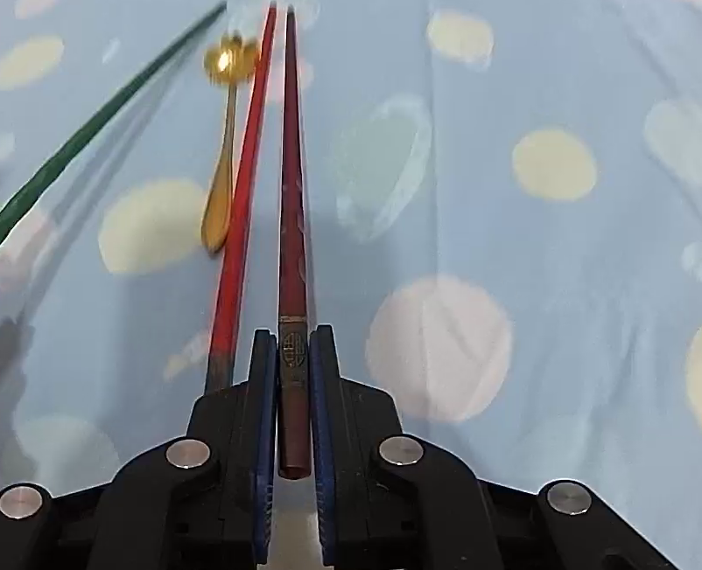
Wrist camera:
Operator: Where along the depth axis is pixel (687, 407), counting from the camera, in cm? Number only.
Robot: 14.9
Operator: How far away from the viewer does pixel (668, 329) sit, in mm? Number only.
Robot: 162
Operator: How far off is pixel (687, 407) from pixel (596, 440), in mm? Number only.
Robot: 35
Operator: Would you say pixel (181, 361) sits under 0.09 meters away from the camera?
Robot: No
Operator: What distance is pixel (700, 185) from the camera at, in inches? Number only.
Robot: 7.4
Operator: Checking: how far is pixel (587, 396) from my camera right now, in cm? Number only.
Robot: 15.6
